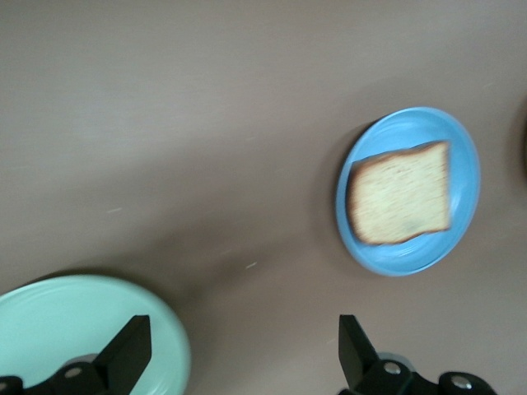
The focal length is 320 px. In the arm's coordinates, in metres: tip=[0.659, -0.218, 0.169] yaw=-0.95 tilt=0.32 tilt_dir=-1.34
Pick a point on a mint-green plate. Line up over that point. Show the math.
Mint-green plate: pixel (67, 329)
Where the gripper would land: (205, 227)
Gap right in the image ≈ -0.137 m
Gap up in the image ≈ -0.083 m
Image right, in the arm's axes = (cos(yaw), sin(yaw)) = (cos(-0.95), sin(-0.95)) = (0.582, -0.813)
Image up, in the arm's axes = (-sin(yaw), cos(yaw)) = (0.813, 0.582)
Move = gap right × image right + gap up × image up = -0.137 × (0.582, -0.813) + (-0.083) × (0.813, 0.582) = (-0.147, 0.063) m
New position = tip + move = (0.659, -0.218) + (-0.147, 0.063) = (0.512, -0.155) m
Distance to move = √((-0.147)² + 0.063²) = 0.160 m
Lined up before the move (within 0.02 m)? 0.160 ≥ 0.02, so no
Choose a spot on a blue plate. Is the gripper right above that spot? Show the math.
Blue plate: pixel (465, 164)
Where the gripper would land: (205, 227)
Gap right in the image ≈ 0.329 m
Gap up in the image ≈ 0.053 m
Image right, in the arm's axes = (cos(yaw), sin(yaw)) = (cos(-0.95), sin(-0.95)) = (0.582, -0.813)
Image up, in the arm's axes = (-sin(yaw), cos(yaw)) = (0.813, 0.582)
Move = gap right × image right + gap up × image up = 0.329 × (0.582, -0.813) + 0.053 × (0.813, 0.582) = (0.235, -0.237) m
New position = tip + move = (0.659, -0.218) + (0.235, -0.237) = (0.894, -0.455) m
Distance to move = √(0.235² + (-0.237)²) = 0.334 m
Lined up (within 0.02 m)? 0.334 ≥ 0.02, so no
